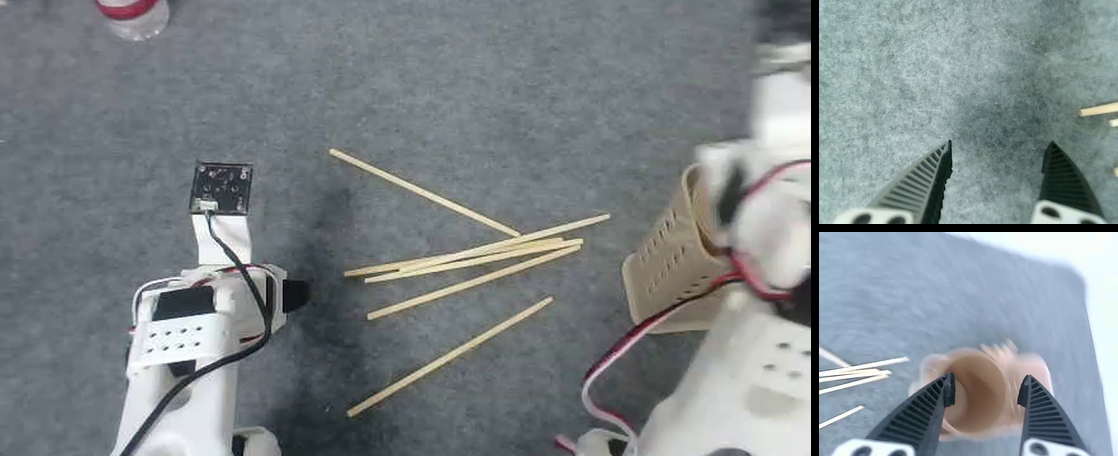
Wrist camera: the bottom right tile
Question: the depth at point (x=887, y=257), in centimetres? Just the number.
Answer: 40.6

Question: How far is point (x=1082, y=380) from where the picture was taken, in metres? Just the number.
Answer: 0.475

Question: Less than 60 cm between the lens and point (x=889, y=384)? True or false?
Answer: true

